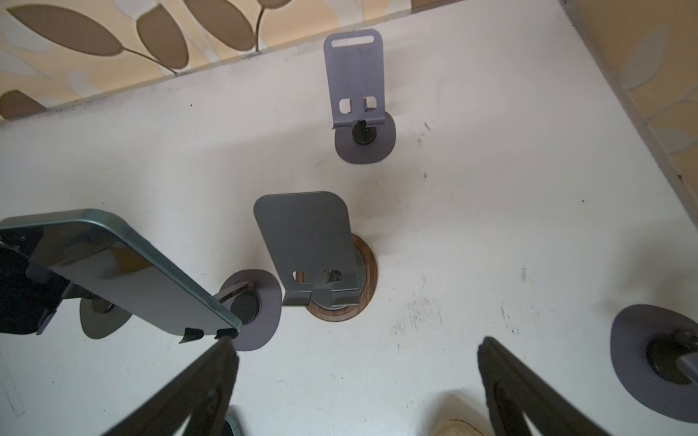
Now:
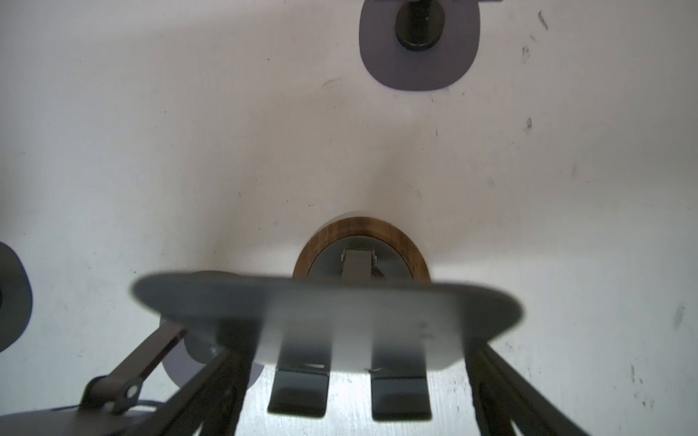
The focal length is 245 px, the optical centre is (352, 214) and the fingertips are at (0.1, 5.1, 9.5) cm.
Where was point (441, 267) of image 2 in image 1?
[383, 255]
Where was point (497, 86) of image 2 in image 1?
[407, 158]
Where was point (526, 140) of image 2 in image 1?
[424, 183]
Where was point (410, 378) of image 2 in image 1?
[348, 289]
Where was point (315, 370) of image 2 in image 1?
[302, 287]
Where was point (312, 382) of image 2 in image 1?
[303, 294]
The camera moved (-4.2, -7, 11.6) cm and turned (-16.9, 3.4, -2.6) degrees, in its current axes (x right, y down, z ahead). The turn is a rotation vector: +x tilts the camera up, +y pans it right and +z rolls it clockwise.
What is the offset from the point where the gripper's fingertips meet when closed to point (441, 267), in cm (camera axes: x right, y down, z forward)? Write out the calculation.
Match in image 1: (383, 255)
Lens distortion: small
Without the rotation = (383, 255) rotated by (16.9, -3.4, 2.6) degrees = (368, 183)
Shift in y = 183 − 267 = -84 px
Pixels from centre = 183 − 214 = -31 px
Depth = (focal length × move down − pixels from centre × move ahead) / shift = (245 × (-7) − (-31) × 11.6) / (-84) = (-1715 − (-359.6)) / (-84) = -1355.4 / (-84) = 16.1 cm
Right of the camera ≈ 5.9 cm
Down from the camera ≈ 3.3 cm
Offset = (right, down, depth) − fingertips = (5.9, 3.3, 16.1) − (0.1, 5.1, 9.5) = (5.8, -1.8, 6.6) cm
If I closed now, would that point be between the fingertips? no
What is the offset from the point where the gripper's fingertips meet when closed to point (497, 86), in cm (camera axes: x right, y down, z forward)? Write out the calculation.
Match in image 1: (407, 158)
Lens distortion: small
Without the rotation = (407, 158) rotated by (16.9, -3.4, 2.6) degrees = (402, 78)
Shift in x = 402 − 497 = -95 px
Pixels from centre = 402 − 352 = 50 px
Depth = (focal length × move right − pixels from centre × move ahead) / shift = (245 × (-4.2) − 50 × 11.6) / (-95) = (-1029 − 580) / (-95) = -1609 / (-95) = 16.9 cm
Right of the camera ≈ 10.0 cm
Down from the camera ≈ -8.3 cm
Offset = (right, down, depth) − fingertips = (10.0, -8.3, 16.9) − (0.1, 5.1, 9.5) = (9.9, -13.4, 7.4) cm
If I closed now, would that point be between the fingertips? no
